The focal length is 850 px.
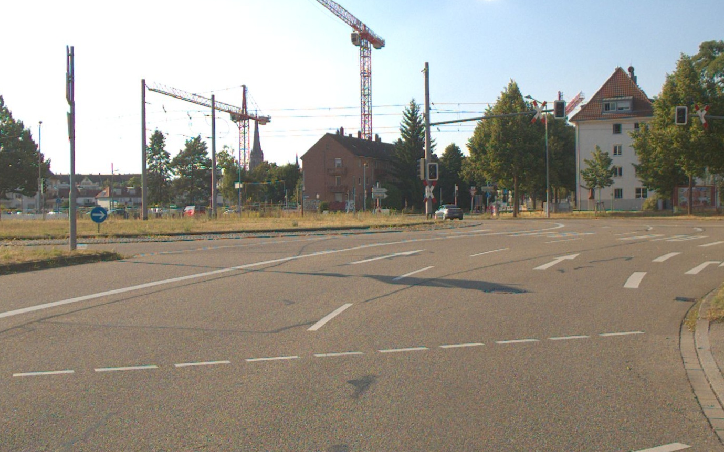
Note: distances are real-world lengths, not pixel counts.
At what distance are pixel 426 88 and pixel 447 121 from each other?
7.15 feet

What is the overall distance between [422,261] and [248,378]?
13.2m

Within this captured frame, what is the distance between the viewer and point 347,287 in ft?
48.9

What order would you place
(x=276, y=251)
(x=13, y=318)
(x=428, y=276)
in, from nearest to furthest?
(x=13, y=318), (x=428, y=276), (x=276, y=251)

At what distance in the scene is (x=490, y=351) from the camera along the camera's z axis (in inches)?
343

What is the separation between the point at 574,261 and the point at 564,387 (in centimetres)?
1322

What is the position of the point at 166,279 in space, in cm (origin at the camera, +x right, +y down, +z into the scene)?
(-374, 98, 1614)

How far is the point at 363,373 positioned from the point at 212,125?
55.1m

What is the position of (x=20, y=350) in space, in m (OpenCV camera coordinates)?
(-3.49, 1.21, 8.65)

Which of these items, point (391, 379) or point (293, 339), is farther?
point (293, 339)

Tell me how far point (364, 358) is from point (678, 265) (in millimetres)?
12279

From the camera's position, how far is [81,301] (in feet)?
42.1

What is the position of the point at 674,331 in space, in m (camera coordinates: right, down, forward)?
(3.68, 1.18, 10.09)

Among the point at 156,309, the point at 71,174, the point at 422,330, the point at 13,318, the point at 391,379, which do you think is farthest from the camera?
the point at 71,174

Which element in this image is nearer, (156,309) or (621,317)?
(621,317)

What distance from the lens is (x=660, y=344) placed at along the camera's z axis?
9.19m

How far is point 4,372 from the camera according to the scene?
294 inches

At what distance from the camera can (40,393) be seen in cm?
678

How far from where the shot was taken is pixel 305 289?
14632mm

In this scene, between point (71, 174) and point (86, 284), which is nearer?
point (86, 284)

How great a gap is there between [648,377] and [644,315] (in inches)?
157

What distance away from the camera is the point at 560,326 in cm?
1035

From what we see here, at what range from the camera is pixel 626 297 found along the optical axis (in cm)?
1335
